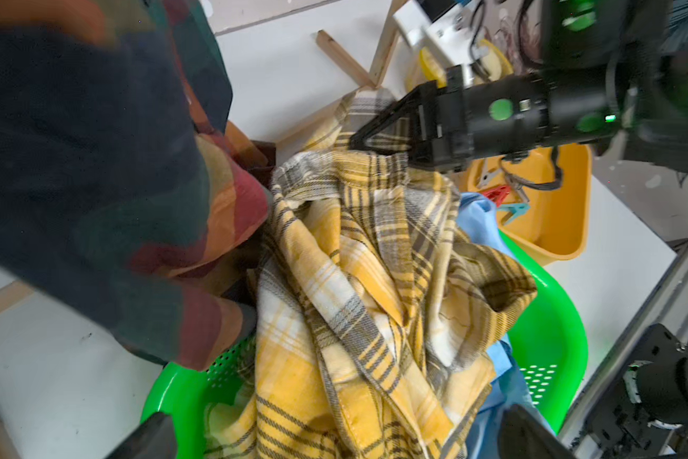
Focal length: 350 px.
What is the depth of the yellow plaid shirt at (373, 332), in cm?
28.5
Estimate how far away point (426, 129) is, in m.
0.285
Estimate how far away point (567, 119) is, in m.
0.253
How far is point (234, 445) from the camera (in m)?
0.257
